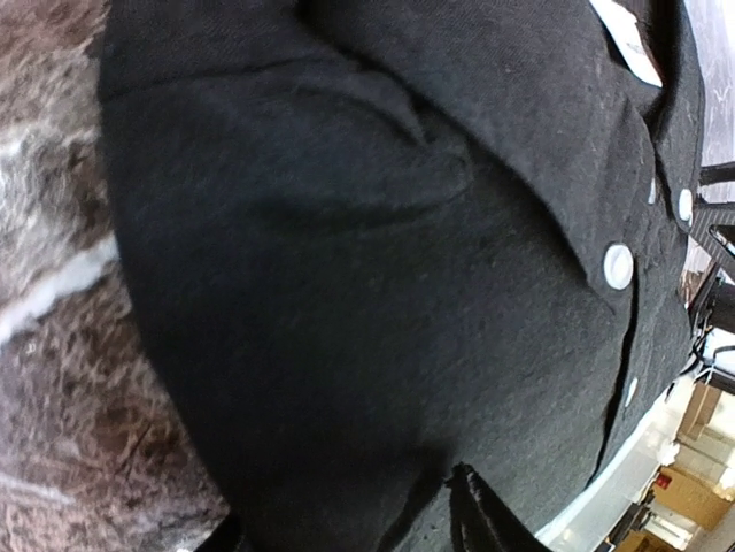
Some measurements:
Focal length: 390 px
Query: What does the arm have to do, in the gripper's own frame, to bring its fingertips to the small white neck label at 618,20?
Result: It's 6.6 centimeters to the right, 11.9 centimeters up and 3.1 centimeters forward.
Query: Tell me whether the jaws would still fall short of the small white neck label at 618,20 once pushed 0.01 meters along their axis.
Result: yes
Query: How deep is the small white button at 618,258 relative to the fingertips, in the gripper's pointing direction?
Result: Something like 2.0 centimeters.
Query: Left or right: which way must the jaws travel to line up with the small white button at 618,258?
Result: I'd say right.
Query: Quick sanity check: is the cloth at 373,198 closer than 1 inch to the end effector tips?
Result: no
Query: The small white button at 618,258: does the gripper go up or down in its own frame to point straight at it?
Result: In the tool frame, pointing straight at the small white button at 618,258 requires the gripper to move up.
